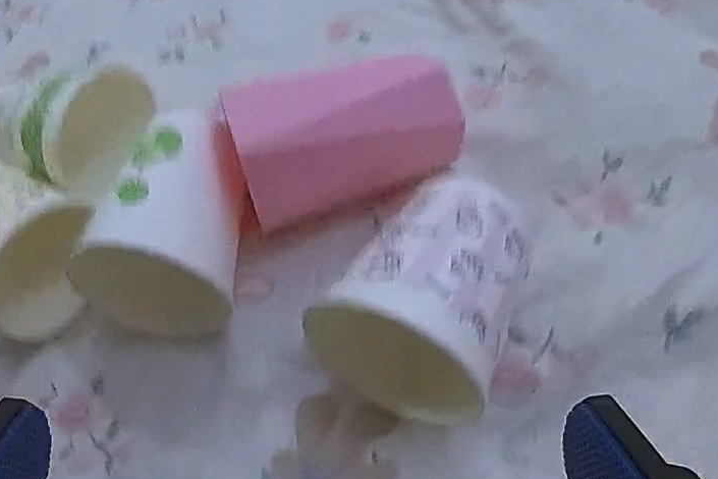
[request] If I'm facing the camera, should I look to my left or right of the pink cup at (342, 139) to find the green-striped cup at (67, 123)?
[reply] right
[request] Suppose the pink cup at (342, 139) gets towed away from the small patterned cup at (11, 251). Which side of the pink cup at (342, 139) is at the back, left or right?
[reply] left
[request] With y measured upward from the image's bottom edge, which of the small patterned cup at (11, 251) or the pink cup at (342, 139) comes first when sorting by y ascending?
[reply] the small patterned cup
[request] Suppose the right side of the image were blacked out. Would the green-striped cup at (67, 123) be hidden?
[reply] no
